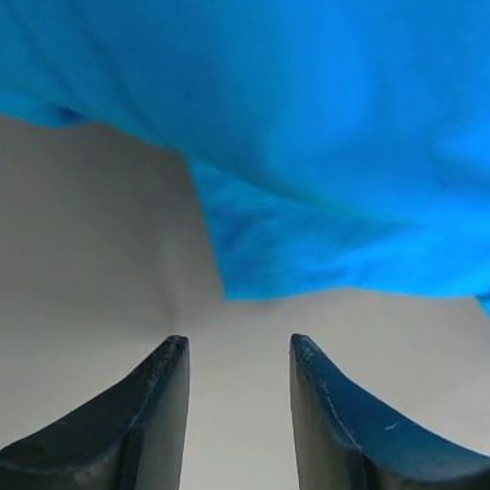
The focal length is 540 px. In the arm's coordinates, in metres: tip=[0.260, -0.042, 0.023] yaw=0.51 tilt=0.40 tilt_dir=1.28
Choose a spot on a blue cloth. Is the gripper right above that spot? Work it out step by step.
Blue cloth: at (413, 119)
Going straight down, the gripper lands at: (224, 318)
Gap right in the picture ≈ 0.036 m
Gap up in the picture ≈ 0.064 m
Picture right, in the arm's axes = (cos(yaw), sin(yaw)) = (cos(0.51), sin(0.51)) = (0.873, 0.488)
Picture up, in the arm's axes = (-sin(yaw), cos(yaw)) = (-0.488, 0.873)
Move = gap right × picture right + gap up × picture up = 0.036 × (0.873, 0.488) + 0.064 × (-0.488, 0.873) = (0.000, 0.073) m
Target = tip + move = (0.260, -0.042) + (0.000, 0.073) = (0.260, 0.031) m
Distance to move = √(0.000² + 0.073²) = 0.073 m
Lined up (within 0.02 m)? 0.073 ≥ 0.02, so no
